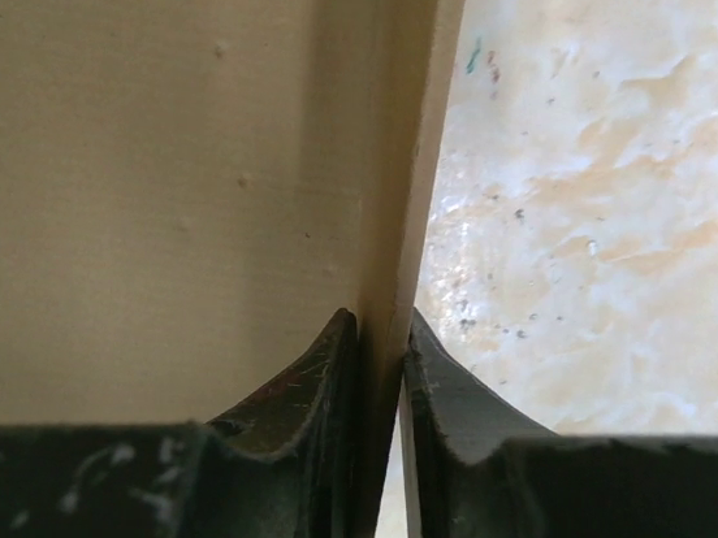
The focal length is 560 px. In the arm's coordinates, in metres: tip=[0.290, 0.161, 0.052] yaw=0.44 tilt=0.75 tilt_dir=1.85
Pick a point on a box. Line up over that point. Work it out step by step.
Box: pixel (147, 98)
Spot straight below the gripper: (379, 318)
Error right in the picture ≈ -0.064 m
Error up in the picture ≈ 0.060 m
Picture right, in the arm's axes = (cos(yaw), sin(yaw)) = (cos(0.44), sin(0.44)) = (0.905, 0.426)
Picture up, in the arm's axes = (-sin(yaw), cos(yaw)) = (-0.426, 0.905)
Move = error right * picture right + error up * picture up = -0.064 * (0.905, 0.426) + 0.060 * (-0.426, 0.905) = (-0.083, 0.027) m
Target = tip + move = (0.290, 0.161) + (-0.083, 0.027) = (0.207, 0.188) m
Distance to move = sqrt((-0.083)^2 + 0.027^2) = 0.087 m
Lined up already (within 0.02 m)? 0.087 >= 0.02, so no
